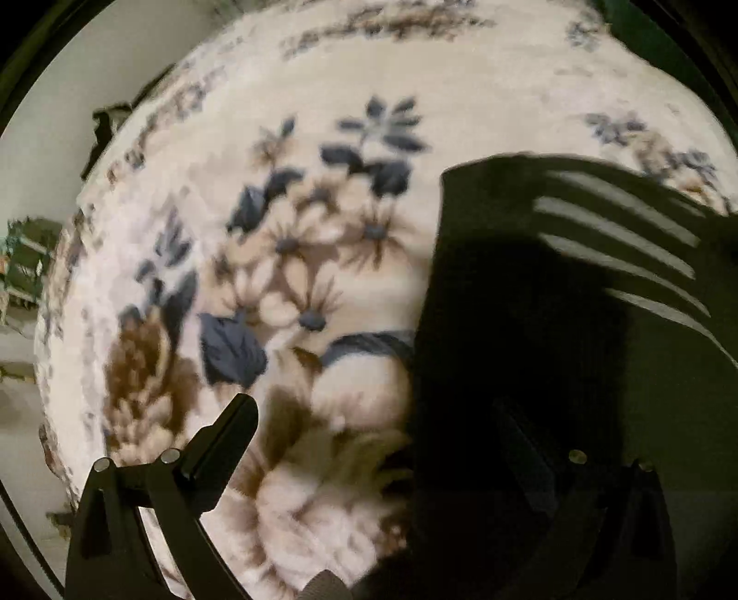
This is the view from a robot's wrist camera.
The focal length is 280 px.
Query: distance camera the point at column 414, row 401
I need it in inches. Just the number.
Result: 4.2
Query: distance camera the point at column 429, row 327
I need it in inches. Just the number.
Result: 4.4
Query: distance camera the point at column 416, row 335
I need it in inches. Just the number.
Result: 4.4
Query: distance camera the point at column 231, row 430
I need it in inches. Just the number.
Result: 3.1
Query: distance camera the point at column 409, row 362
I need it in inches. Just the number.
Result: 4.3
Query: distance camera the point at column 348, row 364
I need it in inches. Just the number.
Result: 4.4
